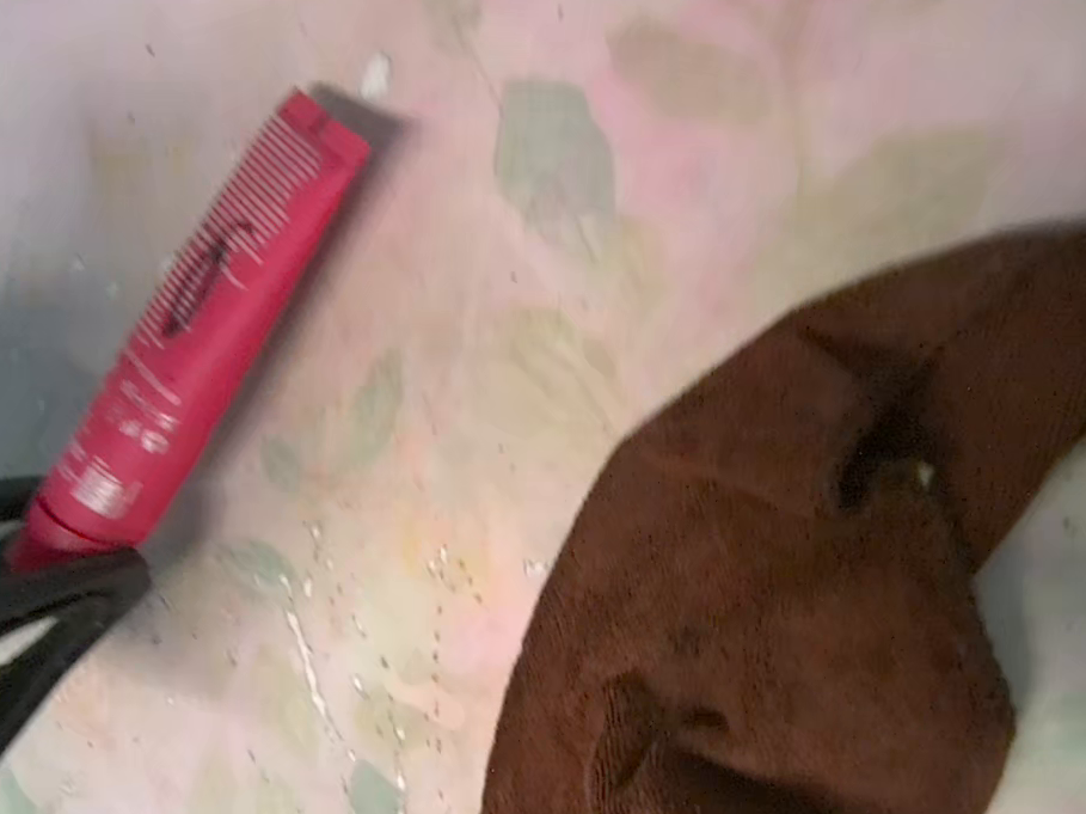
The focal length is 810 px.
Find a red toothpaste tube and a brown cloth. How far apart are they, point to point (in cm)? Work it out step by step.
Red toothpaste tube: at (105, 494), depth ≈ 22.9 cm
Brown cloth: at (750, 747), depth ≈ 16.3 cm
Difference in the image plane ≈ 17.9 cm
Depth difference = 22.9 − 16.3 = 6.6 cm
Total distance = √(difference in the image plane² + depth difference²) = √(17.9² + 6.6²) = 19.1 cm
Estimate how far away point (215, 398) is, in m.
0.23
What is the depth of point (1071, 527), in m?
0.16
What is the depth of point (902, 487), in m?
0.15
